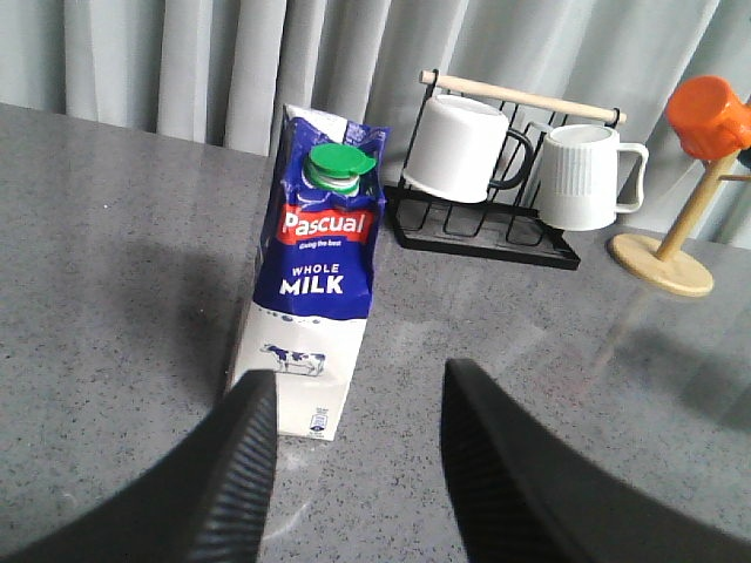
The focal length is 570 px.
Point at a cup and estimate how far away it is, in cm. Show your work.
Location: (577, 196)
Opposite edges: (589, 229), (591, 125)
Apparent size = √((591 − 589)² + (229 − 125)²) = 104 px
True size ≈ 11.5 cm
Depth = focal length × true size ÷ apparent size = 570 × 11.5 ÷ 104 = 63.0 cm
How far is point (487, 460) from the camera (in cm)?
8.7
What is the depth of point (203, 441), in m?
0.088
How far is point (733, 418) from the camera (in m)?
0.525
